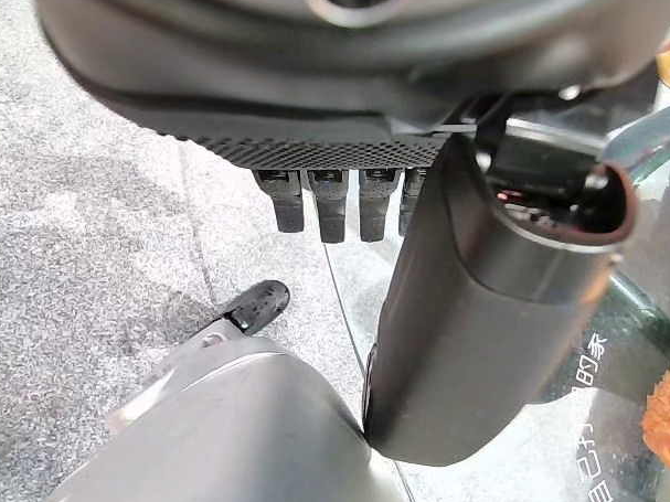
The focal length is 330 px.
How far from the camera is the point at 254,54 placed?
45mm

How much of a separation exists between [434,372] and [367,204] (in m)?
0.102

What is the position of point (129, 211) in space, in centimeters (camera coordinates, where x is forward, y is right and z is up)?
(56.9, -33.8, 6.4)

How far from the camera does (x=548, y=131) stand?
0.158ft

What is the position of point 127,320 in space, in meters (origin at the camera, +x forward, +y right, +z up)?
(0.534, -0.325, -0.110)

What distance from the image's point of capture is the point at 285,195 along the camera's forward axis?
0.481 feet

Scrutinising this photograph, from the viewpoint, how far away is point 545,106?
4.8 cm

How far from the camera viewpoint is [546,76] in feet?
0.147

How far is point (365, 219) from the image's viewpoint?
0.549 ft

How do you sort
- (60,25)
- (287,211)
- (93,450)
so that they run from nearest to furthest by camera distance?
1. (60,25)
2. (287,211)
3. (93,450)

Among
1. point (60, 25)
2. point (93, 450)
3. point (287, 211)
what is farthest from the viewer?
point (93, 450)

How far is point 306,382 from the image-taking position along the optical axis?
0.135m

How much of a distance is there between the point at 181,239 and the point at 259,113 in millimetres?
579

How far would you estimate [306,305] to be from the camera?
0.611 meters

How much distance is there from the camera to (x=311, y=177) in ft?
0.431

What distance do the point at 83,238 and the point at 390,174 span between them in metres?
0.594

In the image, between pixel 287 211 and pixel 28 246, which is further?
pixel 28 246

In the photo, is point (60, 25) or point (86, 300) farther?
point (86, 300)

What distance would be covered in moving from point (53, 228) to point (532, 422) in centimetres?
90.1

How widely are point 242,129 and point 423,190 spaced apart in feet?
0.110

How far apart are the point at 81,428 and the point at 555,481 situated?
0.818 meters

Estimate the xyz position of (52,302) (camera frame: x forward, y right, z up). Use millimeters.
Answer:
(518, -425, -79)
